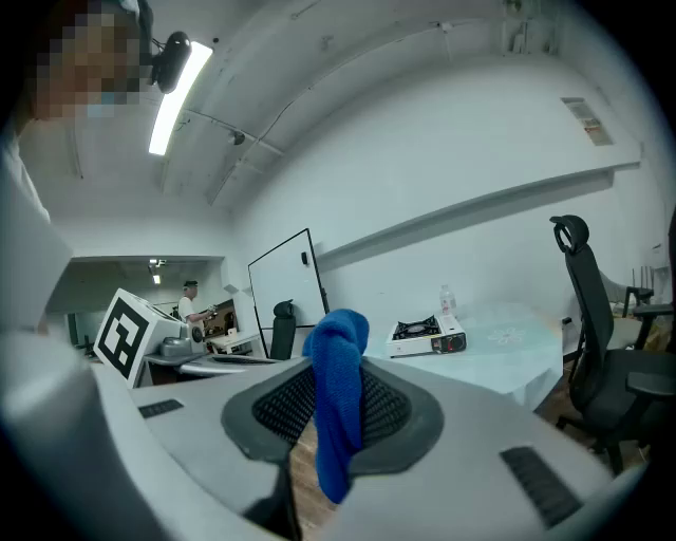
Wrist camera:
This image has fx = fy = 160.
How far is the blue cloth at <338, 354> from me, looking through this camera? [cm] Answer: 8.8cm
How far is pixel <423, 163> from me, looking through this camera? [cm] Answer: 101.3cm
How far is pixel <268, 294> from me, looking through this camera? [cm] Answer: 175.0cm
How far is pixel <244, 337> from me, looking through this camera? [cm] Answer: 192.0cm
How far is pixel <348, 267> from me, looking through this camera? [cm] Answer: 156.0cm
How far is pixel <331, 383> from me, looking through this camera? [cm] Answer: 8.4cm
